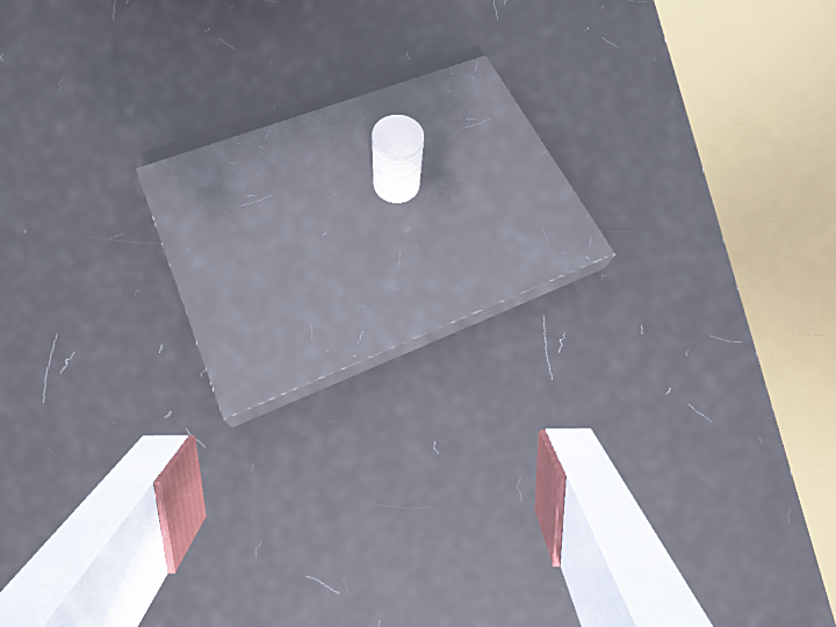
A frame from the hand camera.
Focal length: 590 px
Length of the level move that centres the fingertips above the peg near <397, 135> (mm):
154 mm
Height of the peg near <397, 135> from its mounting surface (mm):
36 mm
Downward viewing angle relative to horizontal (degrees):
68 deg
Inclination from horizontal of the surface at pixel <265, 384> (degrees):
0 deg
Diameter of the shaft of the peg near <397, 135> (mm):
23 mm
